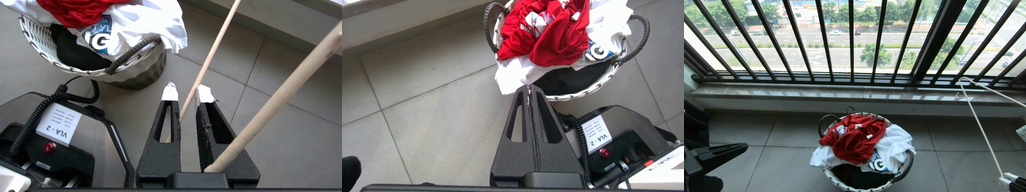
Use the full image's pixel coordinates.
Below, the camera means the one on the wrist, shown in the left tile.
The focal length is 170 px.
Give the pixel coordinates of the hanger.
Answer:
[207, 60]

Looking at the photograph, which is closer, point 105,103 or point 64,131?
point 64,131

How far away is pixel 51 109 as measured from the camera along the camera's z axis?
1.575 feet

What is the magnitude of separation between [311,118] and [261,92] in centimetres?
22.6

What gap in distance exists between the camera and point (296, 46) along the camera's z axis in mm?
724

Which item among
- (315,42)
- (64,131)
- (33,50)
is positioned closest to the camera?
(64,131)

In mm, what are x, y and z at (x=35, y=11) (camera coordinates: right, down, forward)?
(-340, -214, 431)

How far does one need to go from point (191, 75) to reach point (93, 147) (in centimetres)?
46.2

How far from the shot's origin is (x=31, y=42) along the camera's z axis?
16.31 inches

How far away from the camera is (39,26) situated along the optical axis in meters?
0.464

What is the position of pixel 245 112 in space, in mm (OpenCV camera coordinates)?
(306, 68, 728)

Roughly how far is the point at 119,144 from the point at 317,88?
2.661 ft

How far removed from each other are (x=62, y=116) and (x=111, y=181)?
222mm

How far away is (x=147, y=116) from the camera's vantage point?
728mm

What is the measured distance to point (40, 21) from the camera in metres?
0.455

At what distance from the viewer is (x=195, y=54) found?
0.754 meters

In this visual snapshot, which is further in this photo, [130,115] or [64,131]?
[130,115]

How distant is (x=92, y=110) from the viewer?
621 mm
